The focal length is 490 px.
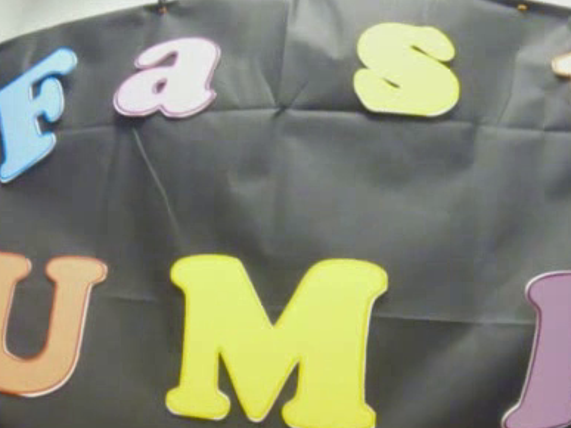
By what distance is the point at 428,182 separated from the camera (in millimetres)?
795

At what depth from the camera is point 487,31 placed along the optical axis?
0.918 metres

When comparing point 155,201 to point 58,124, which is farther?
point 58,124

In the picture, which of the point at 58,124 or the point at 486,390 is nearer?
the point at 486,390

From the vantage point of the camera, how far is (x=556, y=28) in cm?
90.5

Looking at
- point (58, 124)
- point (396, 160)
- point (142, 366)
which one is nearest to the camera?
point (142, 366)

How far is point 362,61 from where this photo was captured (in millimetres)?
908

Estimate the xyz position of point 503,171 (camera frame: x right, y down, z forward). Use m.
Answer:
(0.384, -0.105, 0.783)

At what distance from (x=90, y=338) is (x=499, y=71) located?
3.225ft

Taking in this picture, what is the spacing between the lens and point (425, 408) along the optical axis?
64.4cm

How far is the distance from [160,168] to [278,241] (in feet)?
0.928

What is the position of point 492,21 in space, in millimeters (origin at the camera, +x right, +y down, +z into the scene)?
(459, -533, 929)

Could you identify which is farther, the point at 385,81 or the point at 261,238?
the point at 385,81

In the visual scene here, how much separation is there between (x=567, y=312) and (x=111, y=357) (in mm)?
772

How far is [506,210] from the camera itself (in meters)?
0.756

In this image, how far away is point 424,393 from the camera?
2.145 ft

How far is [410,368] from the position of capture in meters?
0.676

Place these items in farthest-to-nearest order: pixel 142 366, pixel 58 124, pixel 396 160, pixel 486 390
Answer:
pixel 58 124 → pixel 396 160 → pixel 142 366 → pixel 486 390

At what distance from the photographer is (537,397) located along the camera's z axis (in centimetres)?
62.8

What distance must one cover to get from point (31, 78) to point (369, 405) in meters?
1.133

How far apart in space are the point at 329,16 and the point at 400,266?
0.650 meters

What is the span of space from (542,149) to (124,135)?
79.8 centimetres

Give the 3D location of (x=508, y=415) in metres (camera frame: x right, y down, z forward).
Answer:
(0.364, 0.339, 0.628)
